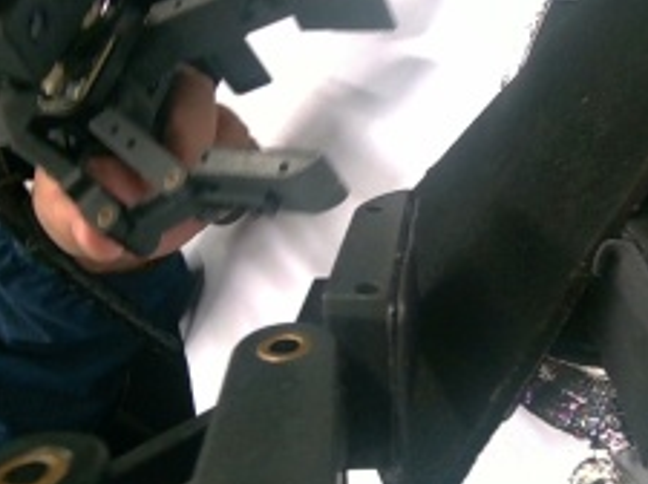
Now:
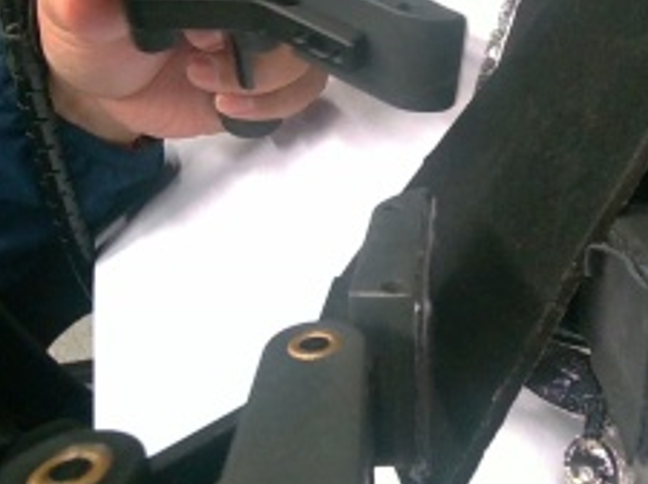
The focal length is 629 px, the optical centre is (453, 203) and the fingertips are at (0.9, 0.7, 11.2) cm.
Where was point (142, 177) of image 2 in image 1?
[171, 284]
